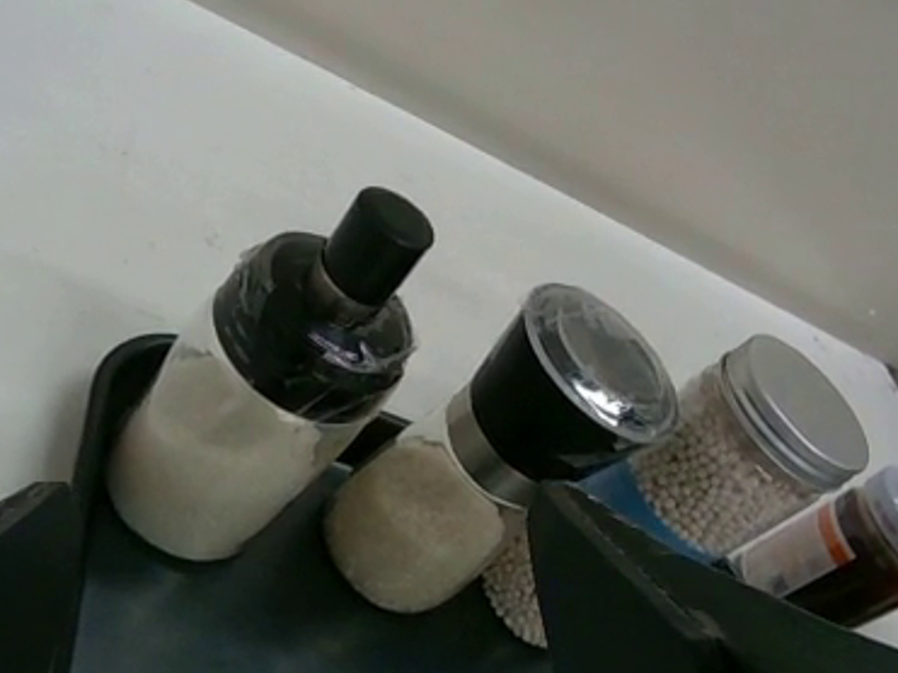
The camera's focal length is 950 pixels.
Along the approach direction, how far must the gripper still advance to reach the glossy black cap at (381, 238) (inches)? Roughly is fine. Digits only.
4
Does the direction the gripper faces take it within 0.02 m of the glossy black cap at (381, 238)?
Nope
